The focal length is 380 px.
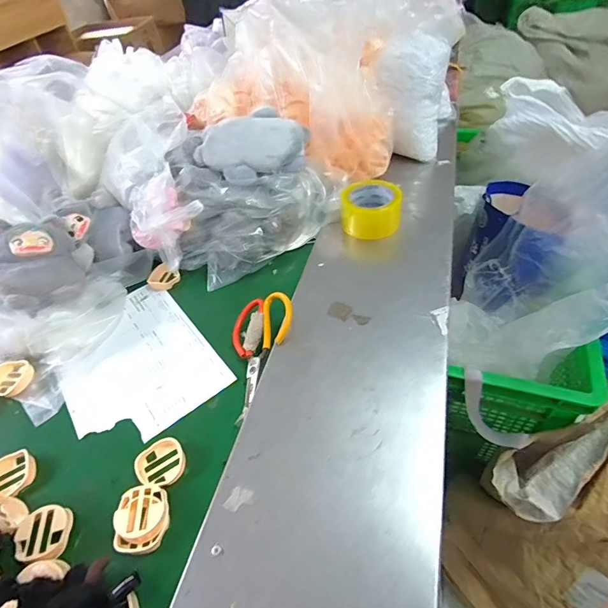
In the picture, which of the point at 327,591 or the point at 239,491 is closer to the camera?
the point at 327,591

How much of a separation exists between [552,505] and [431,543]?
416 mm

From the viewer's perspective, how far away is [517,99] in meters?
1.00

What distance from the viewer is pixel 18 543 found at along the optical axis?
0.42 meters

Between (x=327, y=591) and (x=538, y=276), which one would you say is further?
(x=538, y=276)

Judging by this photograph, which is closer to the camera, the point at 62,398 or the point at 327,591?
the point at 327,591

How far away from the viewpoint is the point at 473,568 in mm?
821

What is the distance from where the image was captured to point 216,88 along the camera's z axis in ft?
2.74

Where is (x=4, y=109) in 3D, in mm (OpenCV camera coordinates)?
(-554, -359, 708)

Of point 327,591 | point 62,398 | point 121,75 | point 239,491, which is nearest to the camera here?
point 327,591

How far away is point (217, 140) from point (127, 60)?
1.658 ft

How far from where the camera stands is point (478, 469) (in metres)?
0.97

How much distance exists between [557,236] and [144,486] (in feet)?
2.69

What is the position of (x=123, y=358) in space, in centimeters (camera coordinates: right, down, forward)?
(-28.3, 8.5, 60.0)

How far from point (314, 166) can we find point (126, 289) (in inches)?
16.79

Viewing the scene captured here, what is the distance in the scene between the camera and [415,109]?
801 millimetres

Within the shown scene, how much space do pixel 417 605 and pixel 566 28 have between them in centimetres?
258.1

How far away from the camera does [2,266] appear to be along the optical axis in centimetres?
59.8

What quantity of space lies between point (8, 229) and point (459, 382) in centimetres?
82.7

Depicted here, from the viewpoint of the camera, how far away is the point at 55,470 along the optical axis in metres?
0.49

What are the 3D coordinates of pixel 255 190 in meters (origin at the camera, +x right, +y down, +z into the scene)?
(-0.088, -0.207, 0.698)

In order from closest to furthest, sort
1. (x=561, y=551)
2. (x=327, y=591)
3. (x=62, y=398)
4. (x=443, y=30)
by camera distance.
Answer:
(x=327, y=591), (x=62, y=398), (x=561, y=551), (x=443, y=30)

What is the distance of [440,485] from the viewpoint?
40.7 cm
